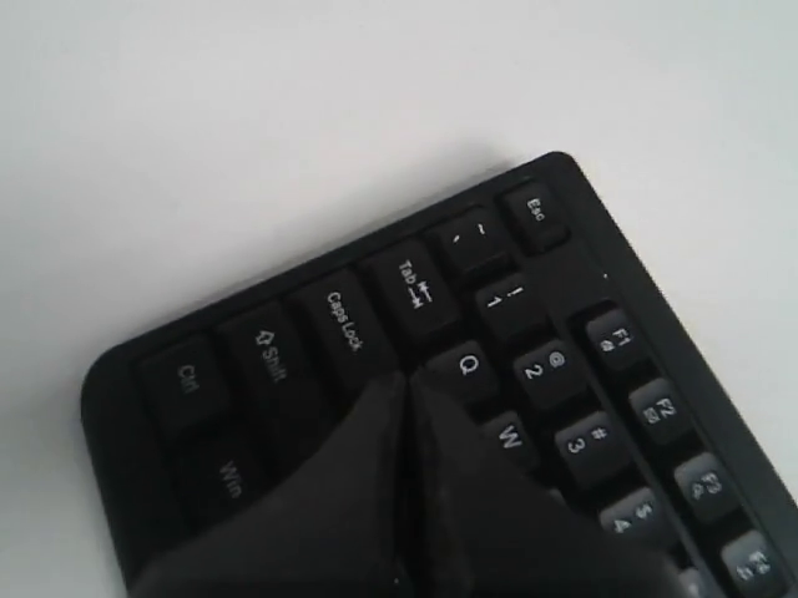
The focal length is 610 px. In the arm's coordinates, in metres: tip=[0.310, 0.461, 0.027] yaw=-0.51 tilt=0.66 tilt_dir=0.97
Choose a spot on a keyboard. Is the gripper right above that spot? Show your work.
Keyboard: pixel (511, 289)
Going straight down, the gripper lands at: (389, 451)
Gap right in the image ≈ 0.029 m
Gap up in the image ≈ 0.039 m
Image right, in the arm's axes = (cos(yaw), sin(yaw)) = (cos(-0.51), sin(-0.51)) = (0.873, -0.488)
Image up, in the arm's axes = (-sin(yaw), cos(yaw)) = (0.488, 0.873)
Move = gap right × image right + gap up × image up = 0.029 × (0.873, -0.488) + 0.039 × (0.488, 0.873) = (0.044, 0.020) m
Target = tip + move = (0.310, 0.461) + (0.044, 0.020) = (0.354, 0.481) m
Distance to move = √(0.044² + 0.020²) = 0.048 m
Lined up (within 0.02 m)? 0.048 ≥ 0.02, so no
